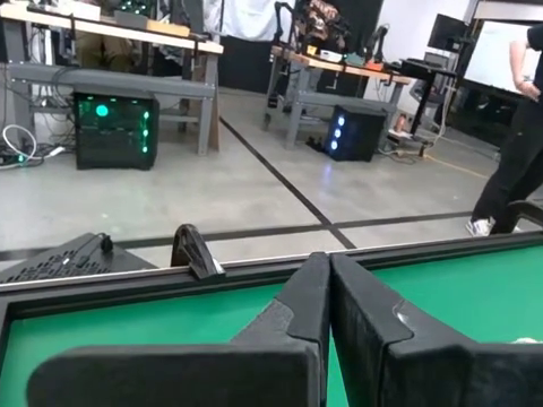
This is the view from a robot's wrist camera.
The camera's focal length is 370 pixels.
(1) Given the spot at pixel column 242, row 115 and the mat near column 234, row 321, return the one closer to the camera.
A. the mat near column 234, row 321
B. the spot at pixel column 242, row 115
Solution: A
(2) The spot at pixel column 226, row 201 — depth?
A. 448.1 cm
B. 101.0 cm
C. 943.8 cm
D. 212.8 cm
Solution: D
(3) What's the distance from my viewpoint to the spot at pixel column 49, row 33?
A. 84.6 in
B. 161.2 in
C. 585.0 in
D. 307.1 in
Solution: A
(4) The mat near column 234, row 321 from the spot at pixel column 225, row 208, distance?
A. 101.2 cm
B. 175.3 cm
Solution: B
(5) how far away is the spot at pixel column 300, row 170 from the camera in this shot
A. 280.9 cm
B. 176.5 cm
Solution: A
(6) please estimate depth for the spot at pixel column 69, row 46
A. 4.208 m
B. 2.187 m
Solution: B
